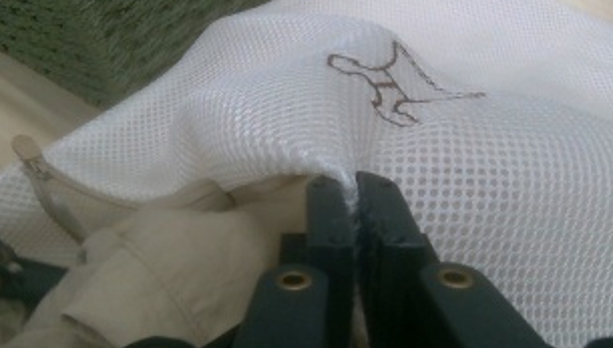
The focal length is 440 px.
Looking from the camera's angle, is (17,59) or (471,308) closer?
(471,308)

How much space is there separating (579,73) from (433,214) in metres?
0.247

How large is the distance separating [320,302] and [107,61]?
235mm

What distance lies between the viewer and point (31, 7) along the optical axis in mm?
241

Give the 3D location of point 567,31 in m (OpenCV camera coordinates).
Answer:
(0.194, -0.106, 0.322)

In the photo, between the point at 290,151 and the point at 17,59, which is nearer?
the point at 290,151

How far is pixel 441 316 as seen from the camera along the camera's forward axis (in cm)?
6.1

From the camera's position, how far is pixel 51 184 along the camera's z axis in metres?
0.191

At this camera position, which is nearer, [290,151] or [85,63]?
[290,151]

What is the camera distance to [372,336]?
78 millimetres

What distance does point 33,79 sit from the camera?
316 millimetres

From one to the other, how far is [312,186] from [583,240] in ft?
0.375

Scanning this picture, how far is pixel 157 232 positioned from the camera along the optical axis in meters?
0.116

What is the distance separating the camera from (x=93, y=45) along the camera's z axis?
0.791 feet

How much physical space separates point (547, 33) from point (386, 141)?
245 mm

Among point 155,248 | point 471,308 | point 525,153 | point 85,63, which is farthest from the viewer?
point 85,63

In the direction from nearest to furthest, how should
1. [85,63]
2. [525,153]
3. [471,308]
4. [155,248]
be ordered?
[471,308], [155,248], [525,153], [85,63]

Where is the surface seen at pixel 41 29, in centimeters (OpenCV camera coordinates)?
(-15.8, -8.6, 25.9)

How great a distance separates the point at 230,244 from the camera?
4.52 inches

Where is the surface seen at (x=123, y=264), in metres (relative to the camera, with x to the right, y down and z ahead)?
(-0.044, 0.022, 0.105)

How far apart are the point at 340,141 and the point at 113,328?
79mm

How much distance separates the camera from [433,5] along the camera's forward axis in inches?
12.97

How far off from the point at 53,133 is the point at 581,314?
1.025 feet
